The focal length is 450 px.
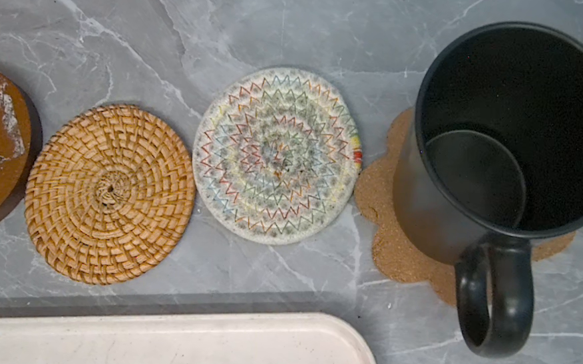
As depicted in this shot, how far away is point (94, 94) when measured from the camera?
31.6cm

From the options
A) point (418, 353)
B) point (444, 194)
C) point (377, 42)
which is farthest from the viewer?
point (377, 42)

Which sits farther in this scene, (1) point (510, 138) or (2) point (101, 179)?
(2) point (101, 179)

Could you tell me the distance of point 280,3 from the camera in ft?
1.036

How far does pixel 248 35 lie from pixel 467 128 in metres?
0.155

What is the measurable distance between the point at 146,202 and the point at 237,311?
0.084m

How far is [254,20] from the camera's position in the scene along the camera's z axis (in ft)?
1.034

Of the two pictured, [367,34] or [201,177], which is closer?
[201,177]

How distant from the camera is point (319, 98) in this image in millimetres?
285

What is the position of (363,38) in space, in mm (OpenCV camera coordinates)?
(48, -88, 301)

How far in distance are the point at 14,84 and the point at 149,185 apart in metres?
0.112

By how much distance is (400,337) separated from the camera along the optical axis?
0.246m

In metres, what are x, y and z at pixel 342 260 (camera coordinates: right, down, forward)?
(0.031, 0.044, 0.263)

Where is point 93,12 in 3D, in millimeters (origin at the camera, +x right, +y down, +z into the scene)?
(-136, -108, 334)

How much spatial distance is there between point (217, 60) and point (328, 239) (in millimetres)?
136

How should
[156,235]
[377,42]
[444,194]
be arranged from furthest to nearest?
[377,42] > [156,235] > [444,194]

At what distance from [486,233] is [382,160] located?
0.113 metres

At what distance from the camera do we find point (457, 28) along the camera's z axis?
0.963ft

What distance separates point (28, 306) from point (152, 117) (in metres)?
0.131

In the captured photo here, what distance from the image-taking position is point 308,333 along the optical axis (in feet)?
0.819

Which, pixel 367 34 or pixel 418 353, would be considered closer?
pixel 418 353

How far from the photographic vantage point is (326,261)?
26.4 centimetres

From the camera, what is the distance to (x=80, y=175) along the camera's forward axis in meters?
0.294
